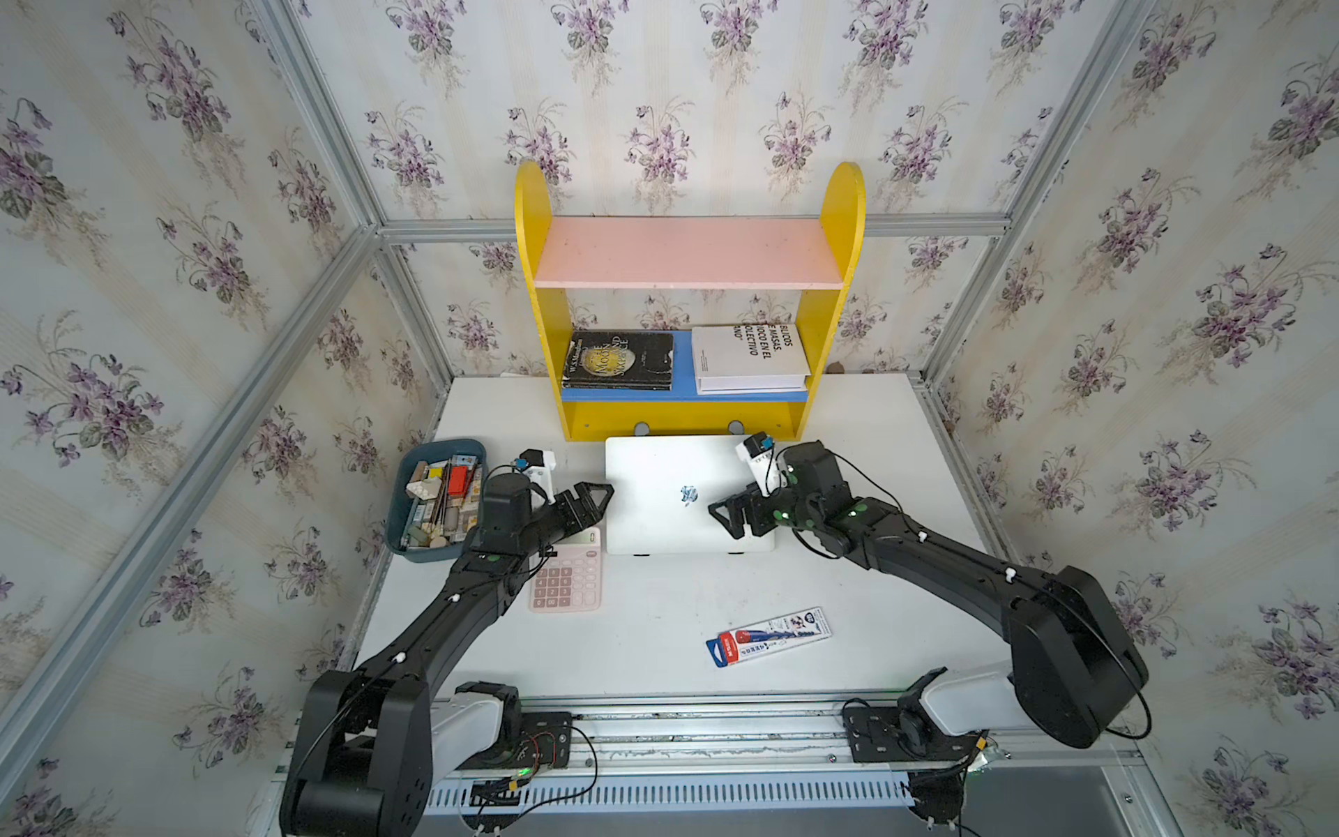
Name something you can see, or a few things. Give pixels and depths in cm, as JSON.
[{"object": "blue red packaged tool", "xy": [784, 632], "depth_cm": 83.6}, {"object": "yellow pink shelf unit", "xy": [666, 323], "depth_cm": 117.5}, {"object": "black book", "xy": [596, 359], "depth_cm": 104.2}]
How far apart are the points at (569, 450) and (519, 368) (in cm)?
29.6
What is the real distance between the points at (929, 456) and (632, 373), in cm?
66.0
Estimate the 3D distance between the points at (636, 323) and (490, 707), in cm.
80.6
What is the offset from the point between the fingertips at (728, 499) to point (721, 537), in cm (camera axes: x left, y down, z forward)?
0.9, 7.1, 3.1
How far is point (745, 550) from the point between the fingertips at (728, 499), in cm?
13.8
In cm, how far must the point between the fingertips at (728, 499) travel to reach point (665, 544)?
13.9
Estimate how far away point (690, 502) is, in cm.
91.9
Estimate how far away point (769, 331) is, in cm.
106.5
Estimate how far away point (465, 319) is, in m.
1.156
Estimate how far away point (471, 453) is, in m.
1.051
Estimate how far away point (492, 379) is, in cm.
124.5
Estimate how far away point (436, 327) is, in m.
1.161
